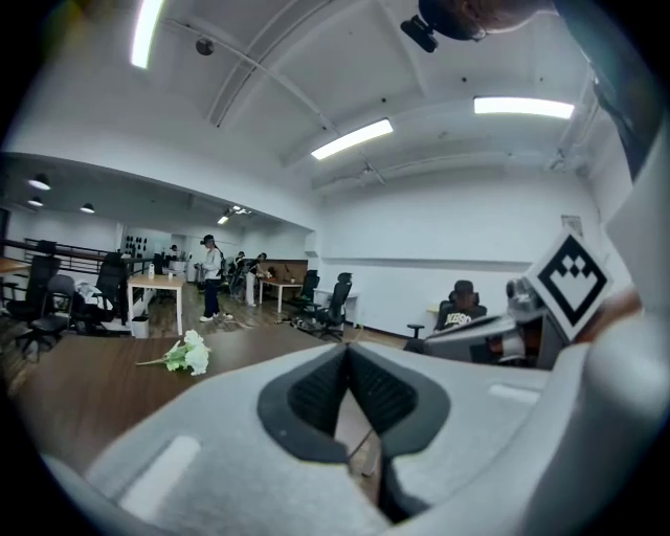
From where the camera stands, is the spot at pixel x=243, y=200 or the spot at pixel x=287, y=280 closer?
spot at pixel x=243, y=200
So how far is the spot at pixel x=210, y=255 from the spot at pixel x=287, y=280 (feet)?
7.7
What's the z-distance of the spot at pixel x=363, y=243 from the camera (feet)?
10.6
how far away is the spot at pixel x=375, y=291 from the camera in this shot
Use feet.
10.3
Where along the depth axis is the spot at pixel x=210, y=255, counting from the camera (feet)?
8.6
Now find how far the spot at pixel x=434, y=209 is from the spot at pixel x=375, y=291. Use feet.
6.2
Estimate the distance from the camera to the spot at pixel x=445, y=180. Use feet.
7.5
What's the camera's distance to the spot at pixel x=434, y=209 (feet)?
8.0
